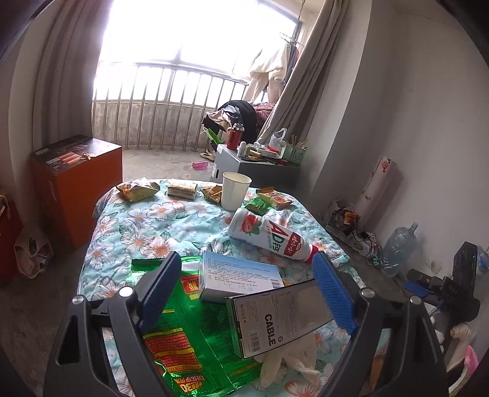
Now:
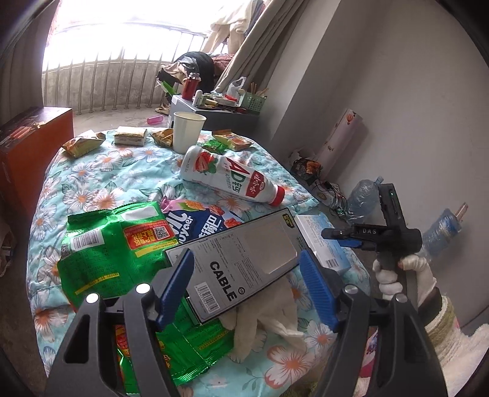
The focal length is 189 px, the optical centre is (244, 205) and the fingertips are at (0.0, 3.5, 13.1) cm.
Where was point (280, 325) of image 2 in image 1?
[300, 363]
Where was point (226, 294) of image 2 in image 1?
[269, 340]
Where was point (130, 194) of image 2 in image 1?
[183, 245]
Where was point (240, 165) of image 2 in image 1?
[281, 227]
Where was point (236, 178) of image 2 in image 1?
[276, 239]
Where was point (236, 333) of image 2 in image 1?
[263, 366]
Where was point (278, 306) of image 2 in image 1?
[301, 348]
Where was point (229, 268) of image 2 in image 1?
[278, 320]
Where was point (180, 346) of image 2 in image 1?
[215, 370]
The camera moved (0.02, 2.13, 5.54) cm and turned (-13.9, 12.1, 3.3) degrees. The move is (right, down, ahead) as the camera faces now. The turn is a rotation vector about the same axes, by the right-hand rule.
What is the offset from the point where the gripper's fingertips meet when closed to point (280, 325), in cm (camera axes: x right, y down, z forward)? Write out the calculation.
Same point in image 1: (300, 363)
Lens distortion: too large to triangulate
Depth by eye ~ 18.9 cm
Right of the camera ~ 4.2 cm
Down from the camera ~ 14.3 cm
From the fingertips = (right, down, depth) - fingertips = (4.2, 14.3, 18.9) - (0.0, 3.5, 13.1) = (4.2, 10.8, 5.8) cm
Between the fingers? no
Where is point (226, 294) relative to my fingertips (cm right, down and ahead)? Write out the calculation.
Same point in image 1: (269, 340)
Lens distortion: too large to triangulate
Depth by eye ~ 16.7 cm
Right of the camera ~ -1.7 cm
Down from the camera ~ 8.5 cm
From the fingertips = (right, down, depth) - fingertips = (-1.7, 8.5, 16.7) - (0.0, 3.5, 13.1) = (-1.7, 5.0, 3.6) cm
Between the fingers? no
